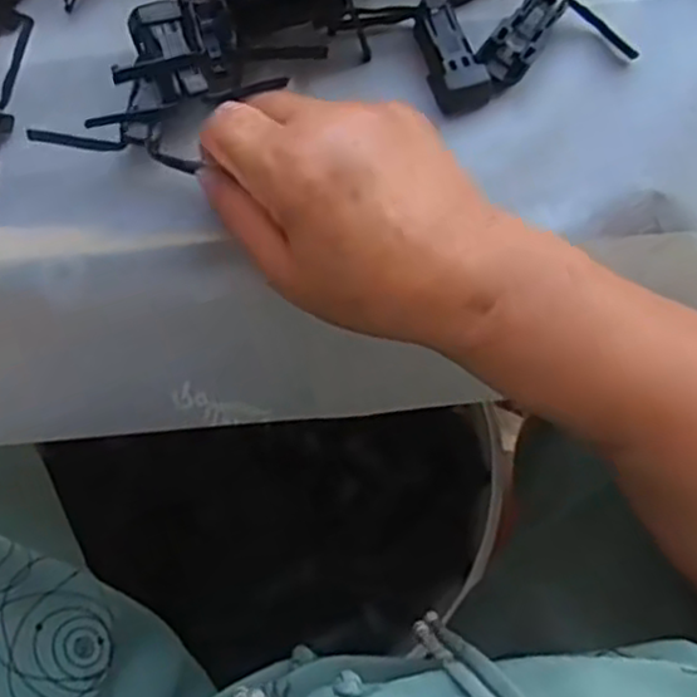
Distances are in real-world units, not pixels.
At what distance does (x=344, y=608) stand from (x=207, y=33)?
321 millimetres

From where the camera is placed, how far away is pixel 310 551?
0.488m

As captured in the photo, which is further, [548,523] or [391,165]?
[548,523]

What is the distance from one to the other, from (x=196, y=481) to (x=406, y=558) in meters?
0.129

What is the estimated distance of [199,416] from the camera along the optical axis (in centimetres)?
34.7

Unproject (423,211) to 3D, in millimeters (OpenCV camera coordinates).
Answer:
(24, -45, 276)

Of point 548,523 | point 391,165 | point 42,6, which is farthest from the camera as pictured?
point 548,523

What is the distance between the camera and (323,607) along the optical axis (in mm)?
488

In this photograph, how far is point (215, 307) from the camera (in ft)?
1.117

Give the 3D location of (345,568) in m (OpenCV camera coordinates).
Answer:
(-0.003, 0.122, 0.490)

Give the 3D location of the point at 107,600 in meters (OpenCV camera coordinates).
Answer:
(-0.115, 0.119, 0.404)

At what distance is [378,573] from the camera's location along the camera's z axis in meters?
0.495

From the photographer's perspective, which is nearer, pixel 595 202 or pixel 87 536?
pixel 595 202

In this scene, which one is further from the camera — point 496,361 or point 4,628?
point 4,628

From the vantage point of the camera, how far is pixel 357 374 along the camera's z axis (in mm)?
353

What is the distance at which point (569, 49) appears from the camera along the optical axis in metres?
0.348

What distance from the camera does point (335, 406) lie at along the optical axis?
354mm

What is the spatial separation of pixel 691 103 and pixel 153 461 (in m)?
0.324

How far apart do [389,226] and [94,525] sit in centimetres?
28.2

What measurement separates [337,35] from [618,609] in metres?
0.277

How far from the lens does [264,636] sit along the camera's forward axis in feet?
1.581

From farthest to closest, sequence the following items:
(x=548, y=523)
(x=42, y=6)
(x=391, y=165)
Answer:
(x=548, y=523) → (x=42, y=6) → (x=391, y=165)

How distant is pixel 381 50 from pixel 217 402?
0.163m
